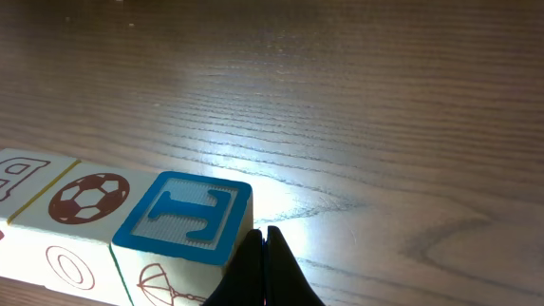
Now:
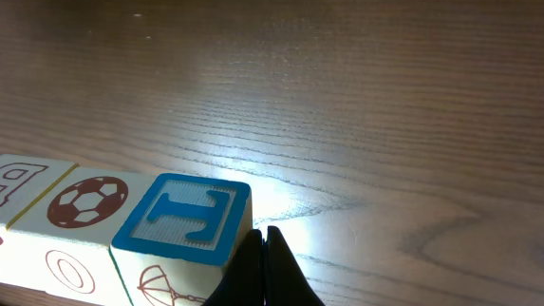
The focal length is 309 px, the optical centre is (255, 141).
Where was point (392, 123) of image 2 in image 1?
[396, 118]
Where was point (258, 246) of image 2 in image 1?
on the gripper
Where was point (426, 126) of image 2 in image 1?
[433, 122]
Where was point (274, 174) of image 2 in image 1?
[269, 173]
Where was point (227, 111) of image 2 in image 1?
[217, 105]
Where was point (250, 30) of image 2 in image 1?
[241, 17]
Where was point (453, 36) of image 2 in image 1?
[464, 23]
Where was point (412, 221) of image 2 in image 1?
[416, 223]
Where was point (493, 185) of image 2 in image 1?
[503, 186]
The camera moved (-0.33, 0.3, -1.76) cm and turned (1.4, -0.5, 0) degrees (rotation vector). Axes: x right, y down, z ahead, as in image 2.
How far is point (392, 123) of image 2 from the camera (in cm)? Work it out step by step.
Match in image 1: (396, 118)
Lens distortion: small
With the camera's turn undone = (396, 118) rotated by (-1.4, 0.5, 0) degrees = (399, 126)
Disparity in x = 399 - 392 = 7 px, too small to triangulate
Estimated depth ≈ 22.0 cm
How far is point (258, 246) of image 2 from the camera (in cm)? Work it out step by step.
Match in image 1: it moves with the camera, so can't triangulate
Estimated depth ≈ 8.1 cm
